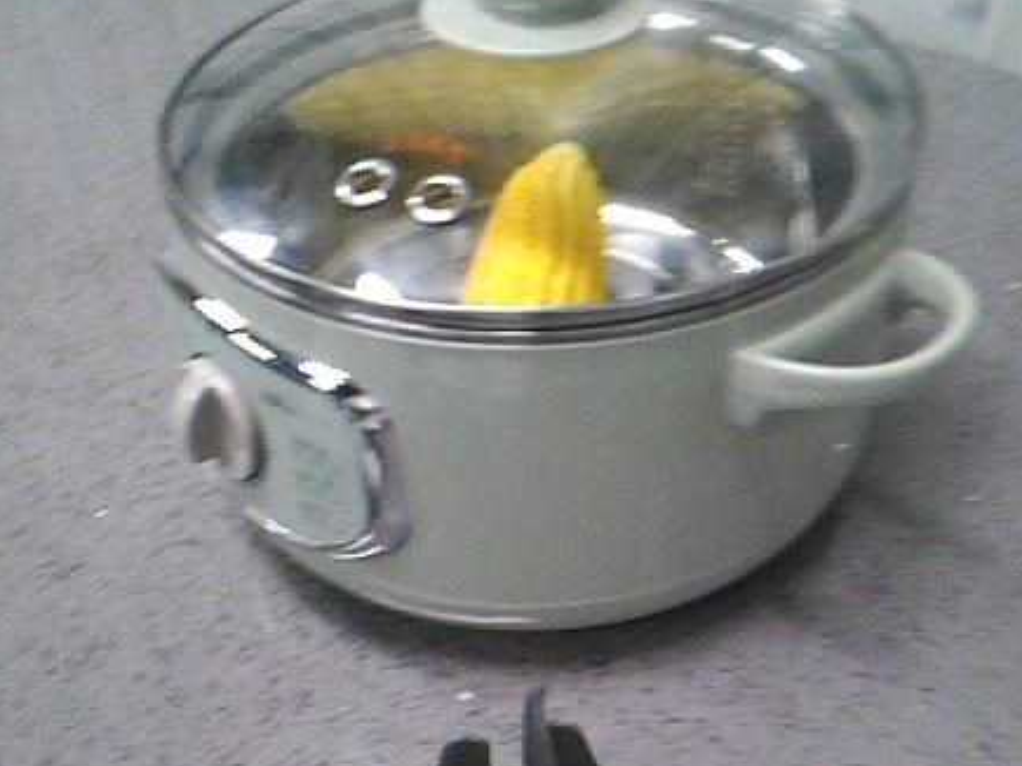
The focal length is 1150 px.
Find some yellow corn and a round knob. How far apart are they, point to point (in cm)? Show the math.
Yellow corn: pixel (541, 250), depth ~ 40.0 cm
Round knob: pixel (212, 419), depth ~ 34.8 cm
Difference in the image plane ~ 11.9 cm
Depth difference = 40.0 - 34.8 = 5.2 cm
Straight-line distance = sqrt(difference in the image plane**2 + depth difference**2) = sqrt(11.9**2 + 5.2**2) = 13.0 cm
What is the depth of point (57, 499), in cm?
45.8
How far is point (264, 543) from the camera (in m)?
0.435
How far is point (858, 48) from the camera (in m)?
0.383
